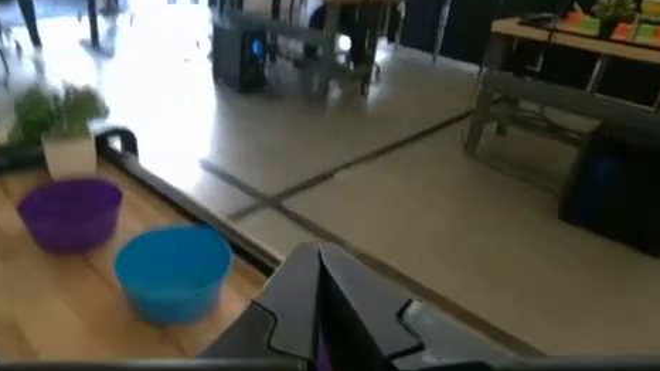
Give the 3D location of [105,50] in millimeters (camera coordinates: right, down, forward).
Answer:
(-2245, -1355, 4409)

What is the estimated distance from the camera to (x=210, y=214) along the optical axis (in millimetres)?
590

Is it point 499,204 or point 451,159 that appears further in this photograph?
point 451,159

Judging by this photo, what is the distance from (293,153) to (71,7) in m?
2.944

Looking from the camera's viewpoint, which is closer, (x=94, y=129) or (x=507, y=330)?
(x=94, y=129)

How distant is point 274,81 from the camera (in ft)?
12.864

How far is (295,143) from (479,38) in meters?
2.954

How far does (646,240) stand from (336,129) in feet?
6.153

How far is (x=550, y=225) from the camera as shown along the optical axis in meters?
2.477

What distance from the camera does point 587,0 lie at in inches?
112.43

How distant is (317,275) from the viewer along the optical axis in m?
0.087

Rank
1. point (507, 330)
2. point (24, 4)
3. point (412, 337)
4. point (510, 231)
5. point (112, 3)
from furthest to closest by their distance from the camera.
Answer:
1. point (112, 3)
2. point (24, 4)
3. point (510, 231)
4. point (507, 330)
5. point (412, 337)

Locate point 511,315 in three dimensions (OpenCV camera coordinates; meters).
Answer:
(0.693, 0.498, 1.837)

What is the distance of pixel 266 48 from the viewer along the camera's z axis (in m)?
3.714

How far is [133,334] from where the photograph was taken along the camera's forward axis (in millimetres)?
419

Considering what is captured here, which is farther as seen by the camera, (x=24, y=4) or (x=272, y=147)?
(x=24, y=4)

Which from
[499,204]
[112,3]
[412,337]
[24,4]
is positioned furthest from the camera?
[112,3]

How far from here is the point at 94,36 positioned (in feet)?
14.442

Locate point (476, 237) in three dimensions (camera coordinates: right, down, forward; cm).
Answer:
(69.5, 24.8, 228.7)

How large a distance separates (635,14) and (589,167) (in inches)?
33.76

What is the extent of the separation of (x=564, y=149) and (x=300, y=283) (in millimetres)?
3752

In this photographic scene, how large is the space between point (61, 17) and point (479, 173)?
389.5 cm

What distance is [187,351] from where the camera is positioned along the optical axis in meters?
0.411
